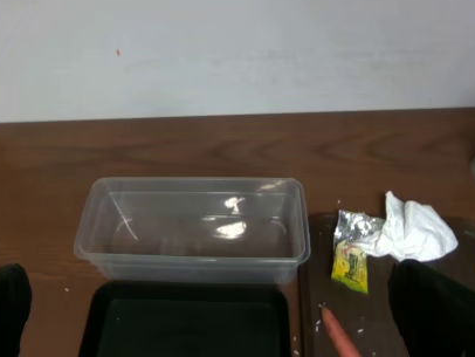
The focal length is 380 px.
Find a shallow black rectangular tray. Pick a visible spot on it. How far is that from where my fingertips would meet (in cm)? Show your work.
Where the fingertips would meet: pixel (206, 281), depth ≈ 9.5 cm
Shallow black rectangular tray: pixel (164, 320), depth ≈ 53.9 cm
Ahead = object depth − fingertip depth = 53.9 − 9.5 = 44.4 cm
Right of the fingertips ≈ -6.4 cm
Down from the fingertips ≈ 21.3 cm
Total distance = √(ahead² + right² + down²) = √(44.4² + (-6.4)² + 21.3²) = 49.7 cm
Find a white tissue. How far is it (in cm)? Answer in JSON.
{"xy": [415, 238], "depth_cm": 56.1}
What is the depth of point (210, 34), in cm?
66.2
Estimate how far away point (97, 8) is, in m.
0.632
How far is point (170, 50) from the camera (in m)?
0.690
